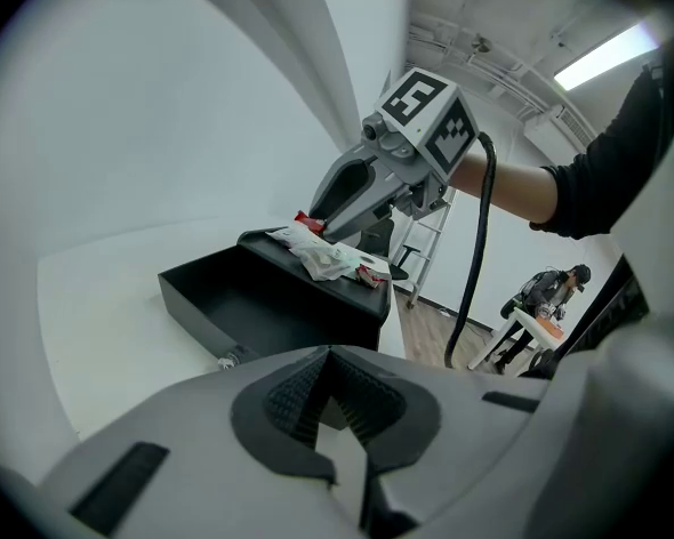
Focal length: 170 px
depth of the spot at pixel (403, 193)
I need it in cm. The spot at pixel (403, 193) sits about 15.8 centimetres away.
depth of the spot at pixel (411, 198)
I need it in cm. The spot at pixel (411, 198) sits about 17.4 centimetres away.
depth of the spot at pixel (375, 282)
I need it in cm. The spot at pixel (375, 282) sits about 26.7 centimetres away.
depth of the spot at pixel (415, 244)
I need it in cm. The spot at pixel (415, 244) sits about 230.0 centimetres away.
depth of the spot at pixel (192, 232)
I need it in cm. The spot at pixel (192, 232) sits about 34.4 centimetres away.
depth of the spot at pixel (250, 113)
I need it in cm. The spot at pixel (250, 113) sits about 39.5 centimetres away.
